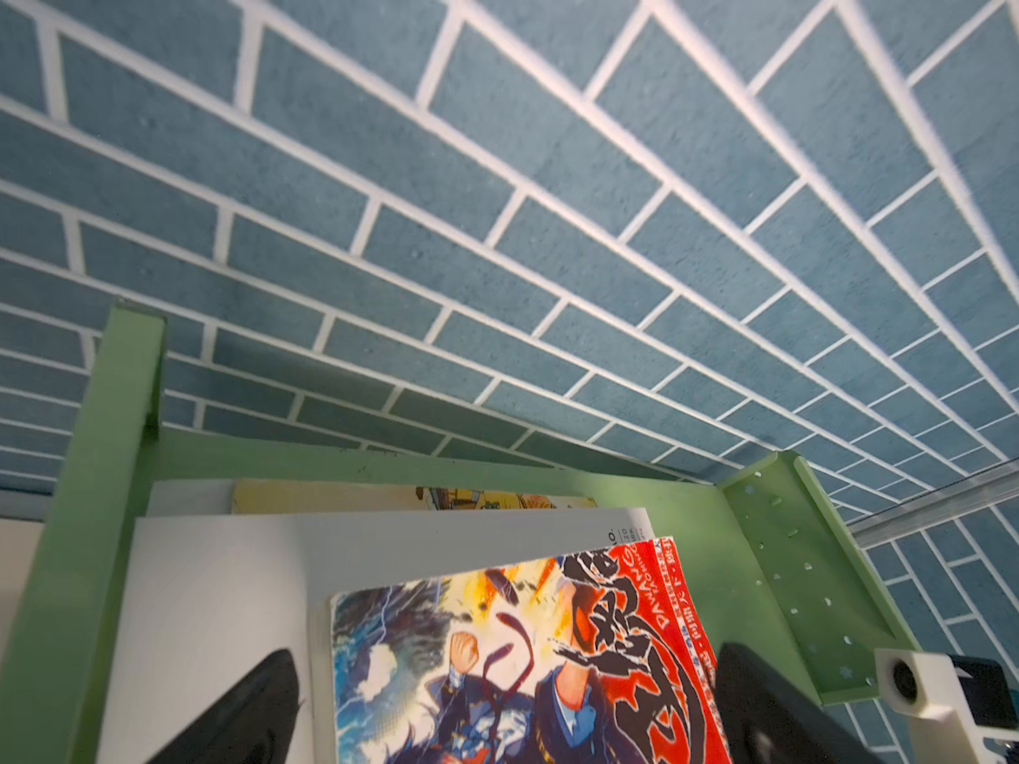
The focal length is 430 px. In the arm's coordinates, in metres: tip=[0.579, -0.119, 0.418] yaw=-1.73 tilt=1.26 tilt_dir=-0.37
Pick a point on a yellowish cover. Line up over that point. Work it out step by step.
Yellowish cover: at (373, 495)
Where the gripper would land: (387, 716)
Error right in the picture: about -0.008 m
Error up in the picture: about 0.094 m
Picture right, in the arm's axes = (cos(yaw), sin(yaw)) = (cos(-1.73), sin(-1.73)) = (-0.159, -0.987)
Picture up, in the arm's axes = (-sin(yaw), cos(yaw)) = (0.987, -0.159)
Move = error right * picture right + error up * picture up = -0.008 * (-0.159, -0.987) + 0.094 * (0.987, -0.159) = (0.094, -0.007) m
Target = tip + move = (0.579, -0.119) + (0.094, -0.007) = (0.673, -0.126) m
Distance to move = sqrt(0.094^2 + (-0.007)^2) = 0.094 m
Lined up already (within 0.02 m)? 0.094 >= 0.02, so no
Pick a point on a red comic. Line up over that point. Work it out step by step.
Red comic: at (507, 676)
Where the gripper would land: (387, 716)
Error right in the picture: about 0.046 m
Error up in the picture: about 0.016 m
Picture right, in the arm's axes = (cos(yaw), sin(yaw)) = (cos(-1.73), sin(-1.73)) = (-0.159, -0.987)
Picture up, in the arm's axes = (-sin(yaw), cos(yaw)) = (0.987, -0.159)
Move = error right * picture right + error up * picture up = 0.046 * (-0.159, -0.987) + 0.016 * (0.987, -0.159) = (0.008, -0.048) m
Target = tip + move = (0.579, -0.119) + (0.008, -0.048) = (0.587, -0.167) m
Distance to move = sqrt(0.008^2 + (-0.048)^2) = 0.049 m
Lined up already (within 0.02 m)? 0.049 >= 0.02, so no
